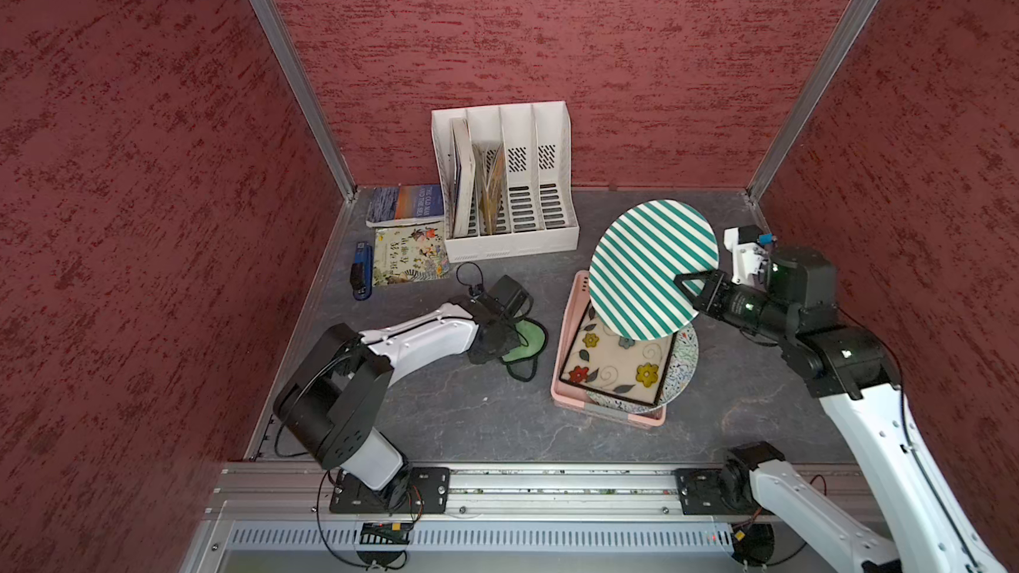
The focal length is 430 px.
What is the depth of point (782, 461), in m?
0.646
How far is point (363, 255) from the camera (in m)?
1.058
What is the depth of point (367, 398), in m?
0.442
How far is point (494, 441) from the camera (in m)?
0.812
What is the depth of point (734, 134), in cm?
112.7
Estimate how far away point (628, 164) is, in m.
1.209
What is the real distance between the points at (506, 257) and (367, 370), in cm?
63.3
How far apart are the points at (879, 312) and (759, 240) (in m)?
0.433
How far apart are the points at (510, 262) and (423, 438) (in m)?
0.439
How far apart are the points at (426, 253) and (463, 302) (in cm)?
45.6
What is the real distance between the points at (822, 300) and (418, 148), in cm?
98.2
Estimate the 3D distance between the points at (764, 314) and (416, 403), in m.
0.659
